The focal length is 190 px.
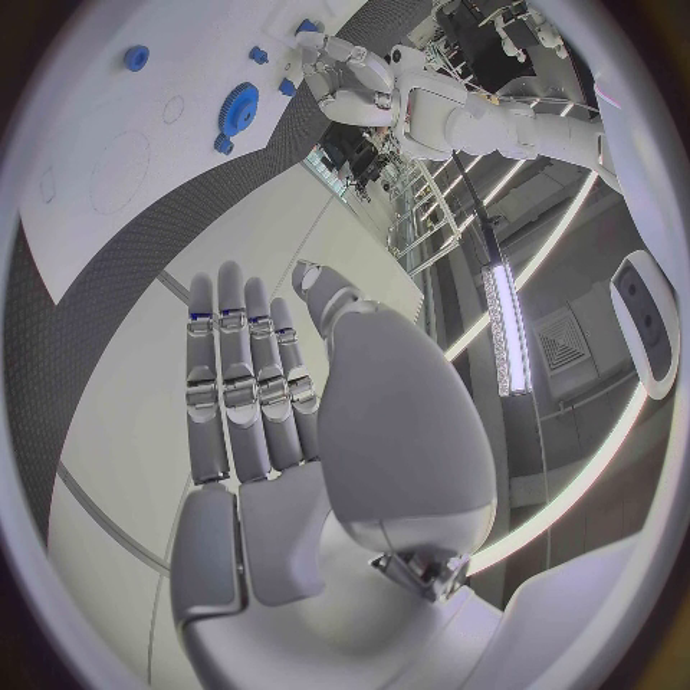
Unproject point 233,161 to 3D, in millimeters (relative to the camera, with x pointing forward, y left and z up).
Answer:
(257, 187, 262)

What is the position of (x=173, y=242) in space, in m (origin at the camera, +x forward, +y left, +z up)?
(0.242, 0.281, 0.141)

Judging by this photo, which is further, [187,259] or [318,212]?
[318,212]

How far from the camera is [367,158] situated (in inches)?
65.27

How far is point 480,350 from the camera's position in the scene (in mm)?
2310

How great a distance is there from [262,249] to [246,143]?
113.0 centimetres

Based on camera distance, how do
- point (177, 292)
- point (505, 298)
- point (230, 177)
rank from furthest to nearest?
point (177, 292) > point (505, 298) > point (230, 177)

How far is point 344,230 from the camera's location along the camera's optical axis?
4.695 ft

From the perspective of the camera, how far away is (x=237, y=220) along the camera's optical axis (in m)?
1.143

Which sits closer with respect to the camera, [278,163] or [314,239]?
[278,163]

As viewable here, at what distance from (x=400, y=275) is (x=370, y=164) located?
1046mm

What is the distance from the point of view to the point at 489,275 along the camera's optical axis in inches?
22.53

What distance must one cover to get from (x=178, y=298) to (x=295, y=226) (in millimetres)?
914

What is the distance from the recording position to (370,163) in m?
1.681

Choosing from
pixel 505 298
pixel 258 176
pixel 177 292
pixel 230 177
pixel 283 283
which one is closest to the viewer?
pixel 230 177

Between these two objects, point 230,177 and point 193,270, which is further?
point 193,270

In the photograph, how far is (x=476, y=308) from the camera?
231.8 cm

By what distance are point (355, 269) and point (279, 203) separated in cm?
72.1

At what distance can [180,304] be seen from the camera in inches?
38.18

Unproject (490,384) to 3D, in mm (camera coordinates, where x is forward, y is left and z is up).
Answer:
(2072, -1978, -406)

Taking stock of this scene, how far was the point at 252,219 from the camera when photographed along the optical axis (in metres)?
1.192

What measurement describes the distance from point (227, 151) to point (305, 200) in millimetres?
1342

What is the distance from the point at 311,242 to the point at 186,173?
131.0 centimetres
